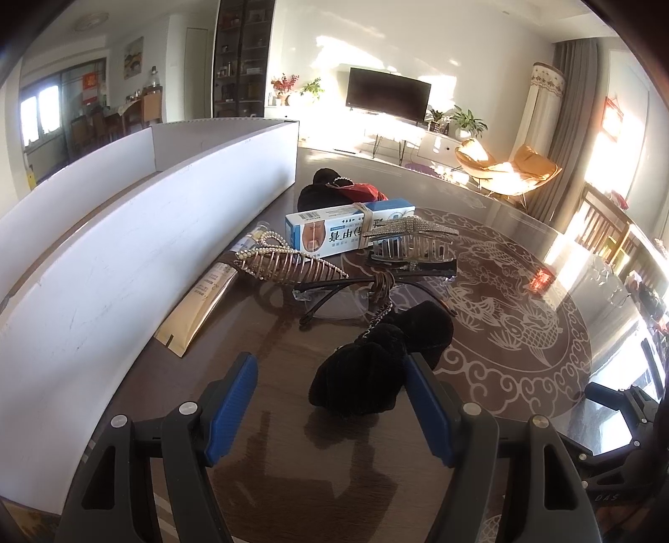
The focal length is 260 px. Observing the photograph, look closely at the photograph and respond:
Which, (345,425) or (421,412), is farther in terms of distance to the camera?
(345,425)

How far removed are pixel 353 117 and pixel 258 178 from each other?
268.4cm

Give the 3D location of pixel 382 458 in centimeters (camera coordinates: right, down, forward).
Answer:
(2.8, 10.6, 11.8)

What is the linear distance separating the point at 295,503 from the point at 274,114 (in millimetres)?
3271

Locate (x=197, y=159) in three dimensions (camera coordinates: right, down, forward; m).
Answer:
(-0.101, -0.085, 0.161)

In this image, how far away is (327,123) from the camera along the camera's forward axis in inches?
99.75

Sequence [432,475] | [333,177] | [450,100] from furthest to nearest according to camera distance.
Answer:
[450,100] > [333,177] > [432,475]

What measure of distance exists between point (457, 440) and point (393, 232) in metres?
0.189

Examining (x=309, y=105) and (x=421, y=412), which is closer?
(x=421, y=412)

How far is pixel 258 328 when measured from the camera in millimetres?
177

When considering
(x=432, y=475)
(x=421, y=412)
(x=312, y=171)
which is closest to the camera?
(x=421, y=412)

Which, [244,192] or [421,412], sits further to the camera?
[244,192]

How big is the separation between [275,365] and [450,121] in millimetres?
2992

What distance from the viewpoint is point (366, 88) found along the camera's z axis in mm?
2252

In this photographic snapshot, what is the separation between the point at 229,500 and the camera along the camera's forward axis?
8.6cm

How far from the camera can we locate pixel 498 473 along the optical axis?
4.13 inches

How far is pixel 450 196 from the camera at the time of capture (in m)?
0.456

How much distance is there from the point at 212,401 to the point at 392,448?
0.108 meters

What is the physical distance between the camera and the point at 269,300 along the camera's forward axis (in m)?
0.199

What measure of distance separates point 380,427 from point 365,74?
9.919ft

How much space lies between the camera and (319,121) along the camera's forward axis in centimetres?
254.0

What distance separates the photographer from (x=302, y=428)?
0.127m

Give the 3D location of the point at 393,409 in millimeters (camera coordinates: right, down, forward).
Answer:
(38, 86, 142)
